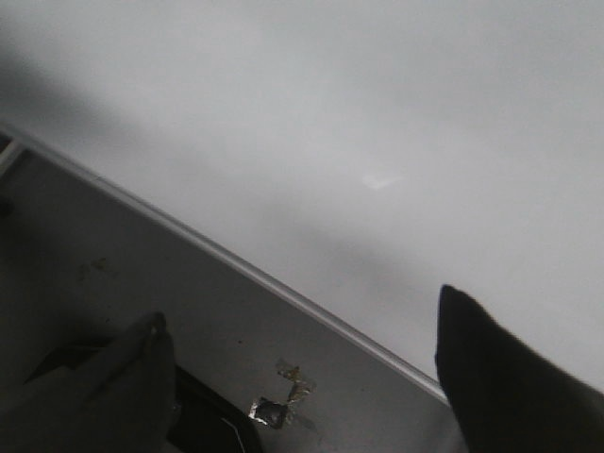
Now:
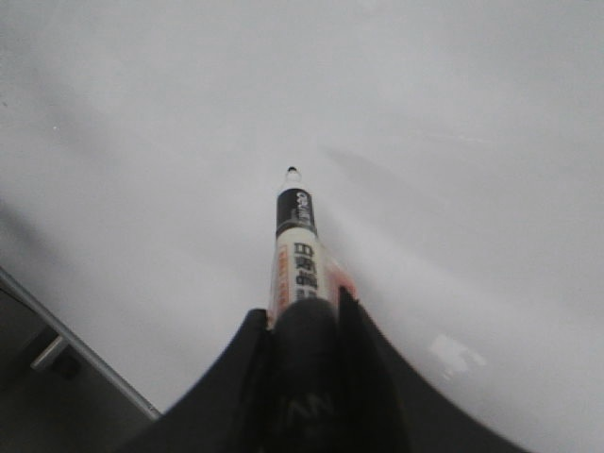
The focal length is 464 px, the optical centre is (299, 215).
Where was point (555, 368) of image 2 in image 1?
[456, 37]
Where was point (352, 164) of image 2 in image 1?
out of view
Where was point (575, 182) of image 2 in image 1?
out of view
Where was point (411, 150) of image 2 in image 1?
out of view
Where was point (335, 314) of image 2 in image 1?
on the gripper
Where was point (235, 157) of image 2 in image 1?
out of view
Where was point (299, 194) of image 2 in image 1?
out of view
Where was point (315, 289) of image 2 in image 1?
out of view
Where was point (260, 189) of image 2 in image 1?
out of view
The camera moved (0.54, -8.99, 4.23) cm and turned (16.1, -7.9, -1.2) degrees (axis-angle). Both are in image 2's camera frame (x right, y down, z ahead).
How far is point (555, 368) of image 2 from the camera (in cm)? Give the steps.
In image 1: (456, 37)
Lens distortion: small
Without the rotation = (456, 37) rotated by (-16.1, 7.9, 1.2) degrees = (521, 174)
Disparity in y = 174 - 368 = -194 px
Pixels from centre = 174 - 215 = -41 px
Depth = (focal length · move down - pixels from centre · move ahead) / disparity = (464 · (-8.99) - (-41) · 4.23) / (-194) = (-4171.36 - (-173.43)) / (-194) = -3997.93 / (-194) = 20.6 cm
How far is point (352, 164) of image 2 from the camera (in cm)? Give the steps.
In image 1: out of view, so can't triangulate
Depth ≈ 23.6 cm
